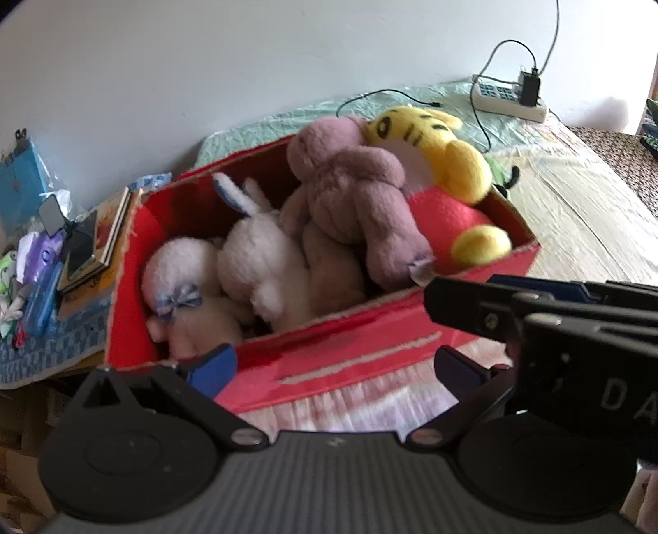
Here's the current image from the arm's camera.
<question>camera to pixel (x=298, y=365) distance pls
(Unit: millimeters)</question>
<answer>178</answer>
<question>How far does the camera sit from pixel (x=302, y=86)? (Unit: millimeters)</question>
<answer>549</answer>
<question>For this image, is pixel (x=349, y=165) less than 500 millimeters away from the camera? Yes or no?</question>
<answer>Yes.</answer>
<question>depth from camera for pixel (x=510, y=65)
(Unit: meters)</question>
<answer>0.554</answer>
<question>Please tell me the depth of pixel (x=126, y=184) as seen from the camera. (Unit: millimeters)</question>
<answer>597</answer>
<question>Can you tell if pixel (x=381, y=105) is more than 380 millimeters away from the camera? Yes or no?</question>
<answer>Yes.</answer>
